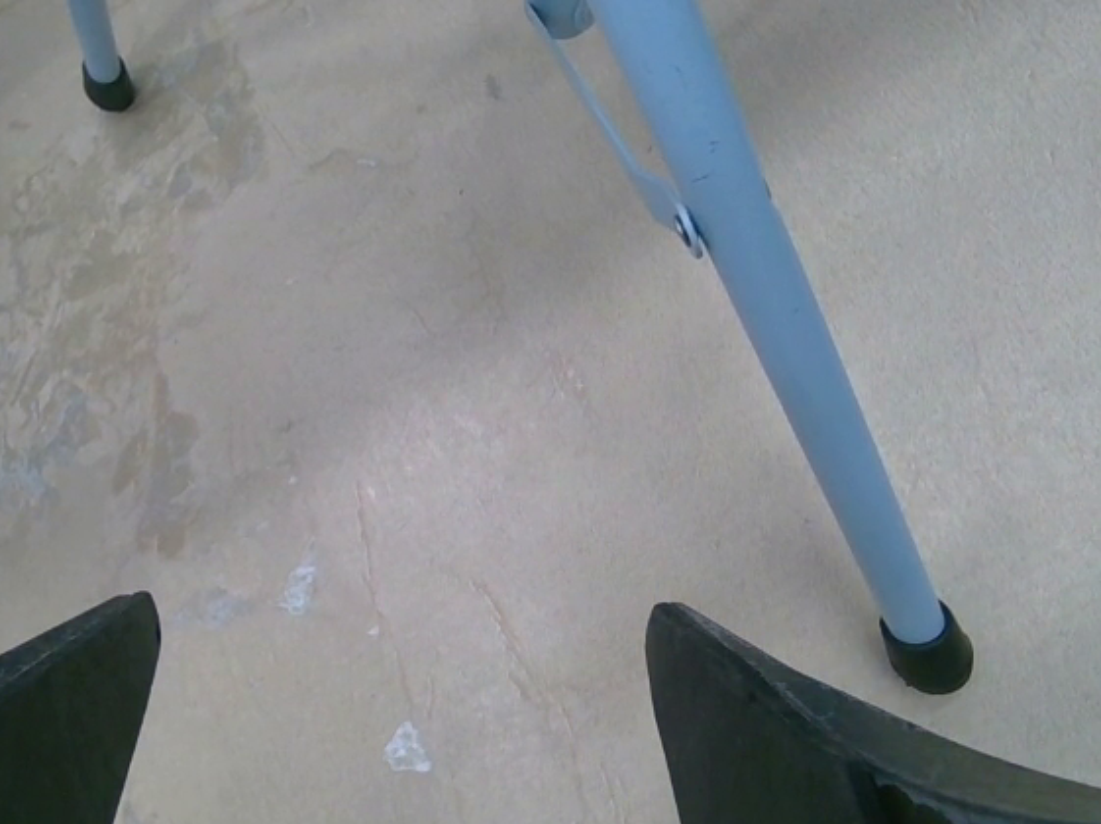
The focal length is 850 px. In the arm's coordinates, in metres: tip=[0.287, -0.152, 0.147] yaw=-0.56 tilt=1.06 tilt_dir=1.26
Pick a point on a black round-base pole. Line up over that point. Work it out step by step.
Black round-base pole: pixel (937, 662)
Where the gripper would land: (590, 614)
Gap right in the picture ≈ 0.095 m
Gap up in the picture ≈ -0.012 m
Picture right, in the arm's axes = (cos(yaw), sin(yaw)) = (cos(-0.56), sin(-0.56)) = (0.847, -0.531)
Picture up, in the arm's axes = (-sin(yaw), cos(yaw)) = (0.531, 0.847)
Move = gap right × picture right + gap up × picture up = 0.095 × (0.847, -0.531) + (-0.012) × (0.531, 0.847) = (0.074, -0.061) m
Goal = tip + move = (0.287, -0.152) + (0.074, -0.061) = (0.361, -0.213) m
Length of the move = √(0.074² + (-0.061)²) = 0.096 m
Lined up already (within 0.02 m)? 0.096 ≥ 0.02, so no
